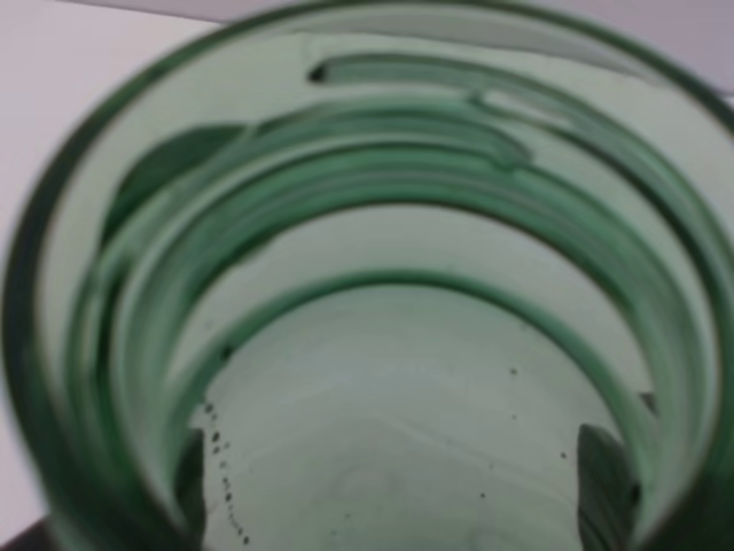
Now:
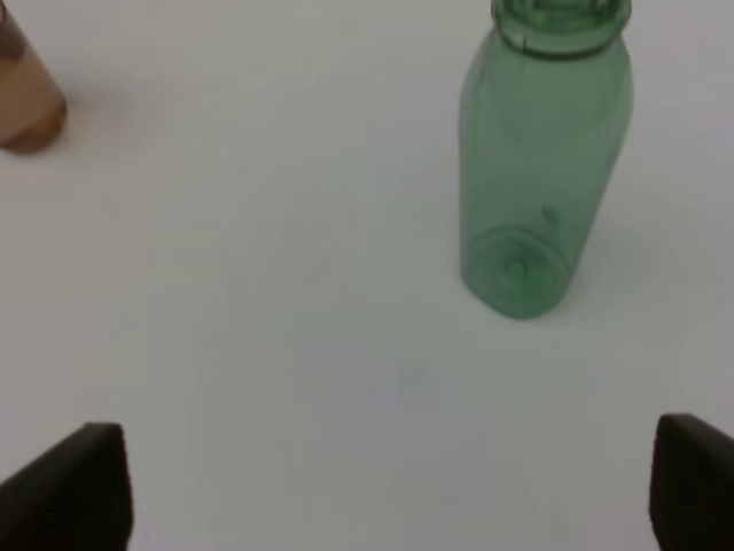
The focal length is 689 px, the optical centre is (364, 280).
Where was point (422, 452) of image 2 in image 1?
out of view
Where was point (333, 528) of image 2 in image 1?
out of view
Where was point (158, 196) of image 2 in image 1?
out of view
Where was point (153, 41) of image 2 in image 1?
out of view
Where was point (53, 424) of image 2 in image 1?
out of view
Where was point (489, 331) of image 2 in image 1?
out of view
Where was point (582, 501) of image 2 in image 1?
out of view
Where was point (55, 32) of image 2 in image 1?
out of view
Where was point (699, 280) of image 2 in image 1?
out of view
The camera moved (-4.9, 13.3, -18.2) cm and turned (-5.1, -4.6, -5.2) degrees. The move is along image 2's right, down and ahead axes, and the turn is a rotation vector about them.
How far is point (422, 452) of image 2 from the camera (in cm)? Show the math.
Same point in image 1: out of view, so can't triangulate
Estimated depth ≈ 35.2 cm
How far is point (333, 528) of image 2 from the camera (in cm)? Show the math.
Same point in image 1: out of view, so can't triangulate
Estimated depth ≈ 33.7 cm
